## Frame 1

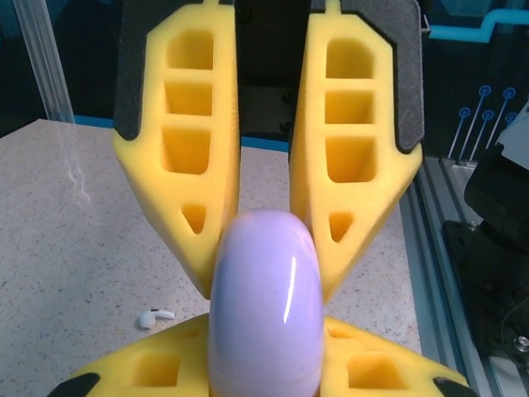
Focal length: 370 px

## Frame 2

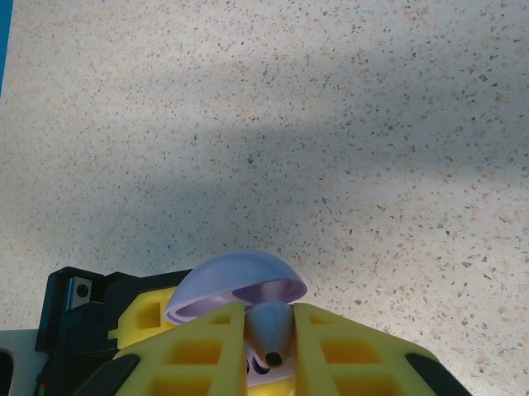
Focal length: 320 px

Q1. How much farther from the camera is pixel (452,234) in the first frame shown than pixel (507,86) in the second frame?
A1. 0.275 metres

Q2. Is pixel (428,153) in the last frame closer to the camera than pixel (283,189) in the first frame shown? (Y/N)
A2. Y

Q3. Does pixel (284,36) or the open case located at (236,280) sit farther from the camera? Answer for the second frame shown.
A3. pixel (284,36)

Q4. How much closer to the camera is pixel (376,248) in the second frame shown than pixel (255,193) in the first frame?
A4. 0.321 metres

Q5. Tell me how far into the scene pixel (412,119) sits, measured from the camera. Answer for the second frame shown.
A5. approx. 0.212 metres

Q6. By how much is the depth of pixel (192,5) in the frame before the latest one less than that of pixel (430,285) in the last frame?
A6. 0.117 metres

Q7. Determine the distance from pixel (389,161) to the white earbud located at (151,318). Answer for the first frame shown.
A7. approx. 0.312 metres

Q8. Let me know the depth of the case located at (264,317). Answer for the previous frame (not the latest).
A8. approx. 0.056 metres

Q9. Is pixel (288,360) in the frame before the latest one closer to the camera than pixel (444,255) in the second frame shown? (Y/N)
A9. Y

